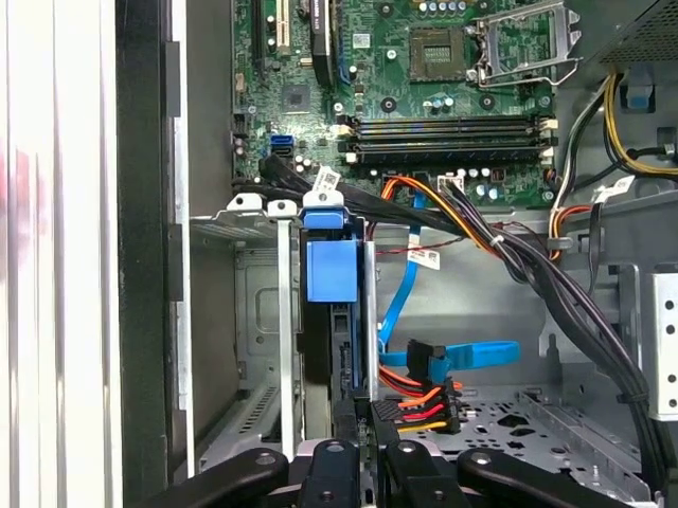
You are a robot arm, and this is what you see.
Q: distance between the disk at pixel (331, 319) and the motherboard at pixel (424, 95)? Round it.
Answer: Best guess: 22 centimeters.
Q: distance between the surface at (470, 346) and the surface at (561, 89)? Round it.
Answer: Best guess: 24 centimeters.
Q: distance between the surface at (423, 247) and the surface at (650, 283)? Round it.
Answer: Best guess: 12 centimeters.
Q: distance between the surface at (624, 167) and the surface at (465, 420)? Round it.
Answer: Best guess: 21 centimeters.
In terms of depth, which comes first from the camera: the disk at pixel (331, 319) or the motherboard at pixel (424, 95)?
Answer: The disk is the nearer one.
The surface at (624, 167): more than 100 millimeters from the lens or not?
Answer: Yes
